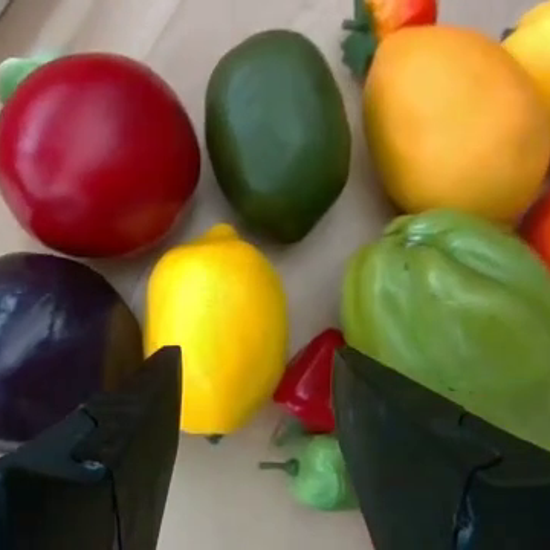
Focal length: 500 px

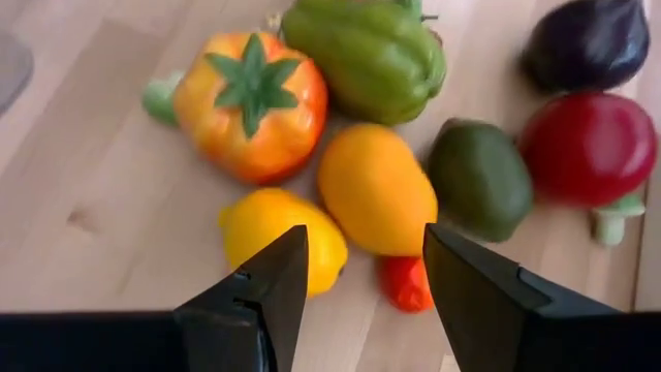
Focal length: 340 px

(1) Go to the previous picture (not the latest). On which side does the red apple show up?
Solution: Left
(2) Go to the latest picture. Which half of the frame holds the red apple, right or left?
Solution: Right
